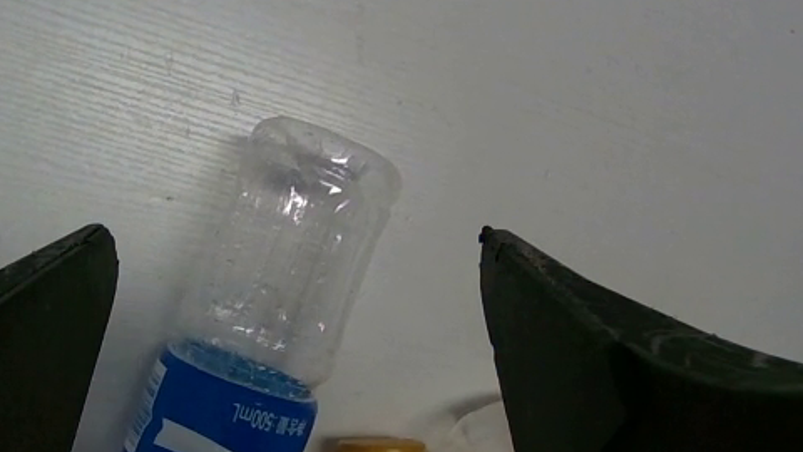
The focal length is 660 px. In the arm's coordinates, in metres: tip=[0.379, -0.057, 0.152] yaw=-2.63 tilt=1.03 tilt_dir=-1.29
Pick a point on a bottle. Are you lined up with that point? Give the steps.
Bottle: at (221, 429)
Going straight down, the gripper lands at: (191, 238)
Error right in the picture: about 0.001 m
Error up in the picture: about -0.062 m
Picture right, in the arm's axes = (cos(yaw), sin(yaw)) = (cos(-2.63), sin(-2.63)) = (-0.872, -0.490)
Picture up, in the arm's axes = (-sin(yaw), cos(yaw)) = (0.490, -0.872)
Move = error right * picture right + error up * picture up = 0.001 * (-0.872, -0.490) + (-0.062) * (0.490, -0.872) = (-0.031, 0.054) m
Goal = tip + move = (0.379, -0.057) + (-0.031, 0.054) = (0.348, -0.003) m
Length of the move = sqrt((-0.031)^2 + 0.054^2) = 0.062 m
Lined up (within 0.02 m)? 0.062 >= 0.02, so no
